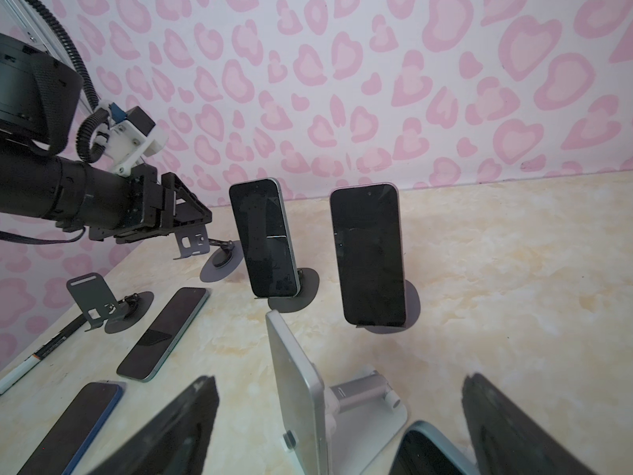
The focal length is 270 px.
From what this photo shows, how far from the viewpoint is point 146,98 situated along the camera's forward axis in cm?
65.0

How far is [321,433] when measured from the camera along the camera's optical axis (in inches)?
6.26

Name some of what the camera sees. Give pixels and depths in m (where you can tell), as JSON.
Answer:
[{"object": "phone", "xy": [292, 382]}, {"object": "silver stand", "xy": [387, 415], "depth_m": 0.252}]

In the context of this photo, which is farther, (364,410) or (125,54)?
(125,54)

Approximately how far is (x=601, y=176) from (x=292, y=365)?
536mm

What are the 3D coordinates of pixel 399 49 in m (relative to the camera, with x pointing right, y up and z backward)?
(0.135, 0.283, -0.418)

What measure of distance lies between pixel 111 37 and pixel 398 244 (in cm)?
71.5

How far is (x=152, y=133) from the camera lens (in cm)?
34.6

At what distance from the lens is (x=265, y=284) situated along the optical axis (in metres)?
0.365

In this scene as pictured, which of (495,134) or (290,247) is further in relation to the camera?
(495,134)

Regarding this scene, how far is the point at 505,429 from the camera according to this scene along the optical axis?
0.219ft

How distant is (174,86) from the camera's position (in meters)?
0.605

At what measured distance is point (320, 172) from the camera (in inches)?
23.87

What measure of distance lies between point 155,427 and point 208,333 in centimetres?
36.7

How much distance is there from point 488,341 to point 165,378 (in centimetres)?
40.7

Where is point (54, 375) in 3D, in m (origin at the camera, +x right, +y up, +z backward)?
(-0.409, -0.204, -0.452)

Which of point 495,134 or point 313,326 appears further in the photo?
point 495,134

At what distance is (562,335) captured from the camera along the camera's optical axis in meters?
0.247
